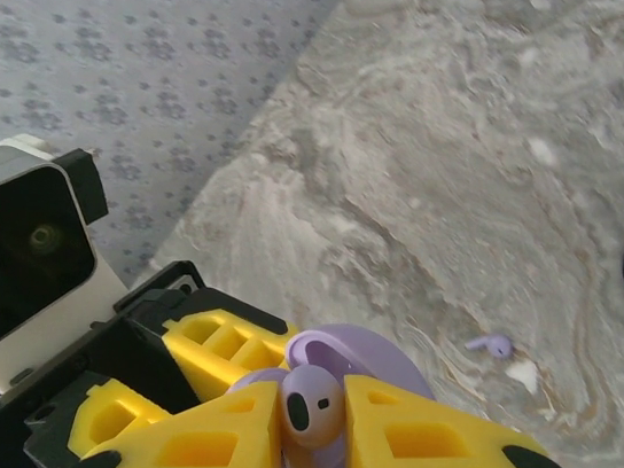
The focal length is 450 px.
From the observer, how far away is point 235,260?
555 mm

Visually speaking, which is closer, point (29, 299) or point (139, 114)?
point (29, 299)

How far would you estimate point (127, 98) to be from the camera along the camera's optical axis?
24.97 inches

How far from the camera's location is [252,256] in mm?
538

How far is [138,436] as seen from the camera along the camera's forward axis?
6.9cm

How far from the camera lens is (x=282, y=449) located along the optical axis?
0.088 m

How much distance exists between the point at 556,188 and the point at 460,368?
15.6cm

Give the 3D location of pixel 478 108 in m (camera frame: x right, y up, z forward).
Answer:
(0.158, 0.119, 0.425)

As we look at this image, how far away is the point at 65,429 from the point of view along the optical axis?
112 mm

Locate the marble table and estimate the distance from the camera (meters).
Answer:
(488,126), 0.410 meters

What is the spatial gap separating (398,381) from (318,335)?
2.0cm

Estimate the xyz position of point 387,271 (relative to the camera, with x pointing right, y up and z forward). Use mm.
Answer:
(68, -34, 407)

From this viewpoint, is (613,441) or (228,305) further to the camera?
(613,441)

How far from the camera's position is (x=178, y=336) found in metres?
0.136

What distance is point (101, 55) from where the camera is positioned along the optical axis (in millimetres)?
595

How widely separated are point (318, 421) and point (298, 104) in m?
0.589

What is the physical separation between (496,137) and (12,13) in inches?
22.42

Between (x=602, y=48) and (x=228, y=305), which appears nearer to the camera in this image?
(x=228, y=305)
